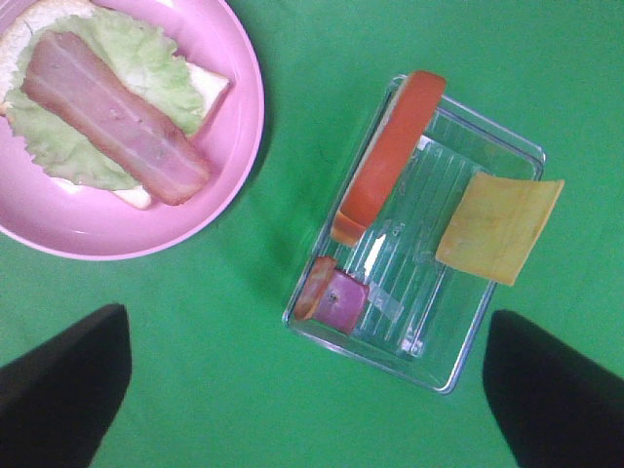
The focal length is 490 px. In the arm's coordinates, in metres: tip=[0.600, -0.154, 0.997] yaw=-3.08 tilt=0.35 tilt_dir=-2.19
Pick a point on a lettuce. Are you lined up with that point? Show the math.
Lettuce: at (135, 48)
Going straight down, the gripper lands at: (227, 226)
Offset right in the image ≈ -0.062 m
Offset up in the image ≈ 0.123 m
Image right, in the arm's axes = (cos(yaw), sin(yaw)) = (cos(-3.08), sin(-3.08)) = (-0.998, -0.062)
Image up, in the arm's axes = (-sin(yaw), cos(yaw)) = (0.062, -0.998)
Move = offset right · image right + offset up · image up = -0.062 · (-0.998, -0.062) + 0.123 · (0.062, -0.998) = (0.070, -0.119) m
Target = tip + move = (0.600, -0.154) + (0.070, -0.119) = (0.670, -0.273) m
Length of the move = √(0.070² + (-0.119)²) = 0.138 m
Lined up (within 0.02 m)? 0.138 ≥ 0.02, so no
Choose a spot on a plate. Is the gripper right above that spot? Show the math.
Plate: at (85, 223)
Going straight down, the gripper lands at: (227, 226)
Offset right in the image ≈ -0.096 m
Offset up in the image ≈ 0.005 m
Image right, in the arm's axes = (cos(yaw), sin(yaw)) = (cos(-3.08), sin(-3.08)) = (-0.998, -0.062)
Image up, in the arm's axes = (-sin(yaw), cos(yaw)) = (0.062, -0.998)
Move = offset right · image right + offset up · image up = -0.096 · (-0.998, -0.062) + 0.005 · (0.062, -0.998) = (0.096, 0.001) m
Target = tip + move = (0.600, -0.154) + (0.096, 0.001) = (0.696, -0.153) m
Length of the move = √(0.096² + 0.001²) = 0.096 m
Lined up (within 0.02 m)? 0.096 ≥ 0.02, so no
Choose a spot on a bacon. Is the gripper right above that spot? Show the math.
Bacon: at (68, 80)
Going straight down, the gripper lands at: (227, 226)
Offset right in the image ≈ -0.102 m
Offset up in the image ≈ 0.099 m
Image right, in the arm's axes = (cos(yaw), sin(yaw)) = (cos(-3.08), sin(-3.08)) = (-0.998, -0.062)
Image up, in the arm's axes = (-sin(yaw), cos(yaw)) = (0.062, -0.998)
Move = offset right · image right + offset up · image up = -0.102 · (-0.998, -0.062) + 0.099 · (0.062, -0.998) = (0.108, -0.092) m
Target = tip + move = (0.600, -0.154) + (0.108, -0.092) = (0.708, -0.246) m
Length of the move = √(0.108² + (-0.092)²) = 0.142 m
Lined up (within 0.02 m)? 0.142 ≥ 0.02, so no
